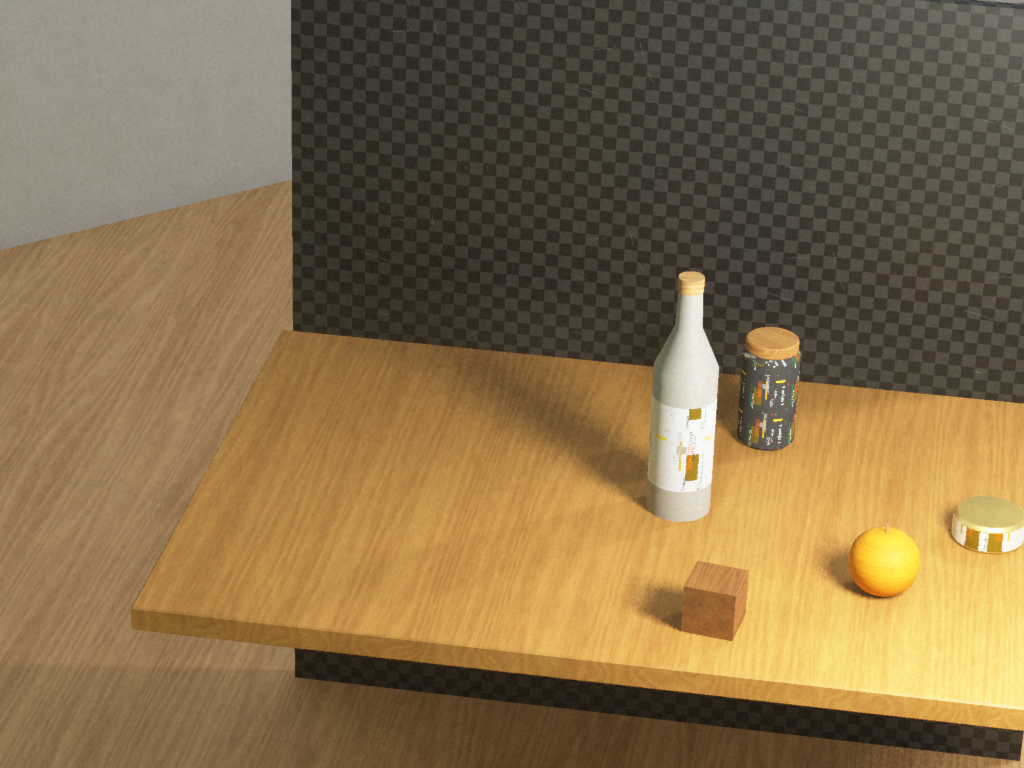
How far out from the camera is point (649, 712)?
426.0 cm

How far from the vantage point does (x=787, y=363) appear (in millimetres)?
3645

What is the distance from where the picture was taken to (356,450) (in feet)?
12.047

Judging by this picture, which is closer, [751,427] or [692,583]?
[692,583]

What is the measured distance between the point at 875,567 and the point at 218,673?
4.282ft

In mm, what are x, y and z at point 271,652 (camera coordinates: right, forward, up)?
(-352, 4392, -393)

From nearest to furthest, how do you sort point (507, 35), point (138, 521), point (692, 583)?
point (692, 583) < point (507, 35) < point (138, 521)

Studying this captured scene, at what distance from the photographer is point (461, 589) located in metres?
3.385

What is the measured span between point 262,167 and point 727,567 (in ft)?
9.018

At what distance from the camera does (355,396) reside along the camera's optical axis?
3.800 m

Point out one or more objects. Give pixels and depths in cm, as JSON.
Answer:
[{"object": "jar", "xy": [768, 389], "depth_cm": 365.5}, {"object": "cube", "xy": [714, 600], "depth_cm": 328.6}]

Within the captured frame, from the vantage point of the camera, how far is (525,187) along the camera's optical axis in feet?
12.889

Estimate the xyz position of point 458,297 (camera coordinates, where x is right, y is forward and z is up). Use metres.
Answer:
(-0.072, 4.017, 0.116)

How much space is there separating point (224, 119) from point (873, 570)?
272.7 centimetres

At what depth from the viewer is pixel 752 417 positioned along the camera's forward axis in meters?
3.680

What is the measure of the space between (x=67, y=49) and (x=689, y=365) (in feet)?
7.866

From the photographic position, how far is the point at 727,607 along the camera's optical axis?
328.5cm

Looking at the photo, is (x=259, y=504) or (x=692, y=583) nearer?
(x=692, y=583)
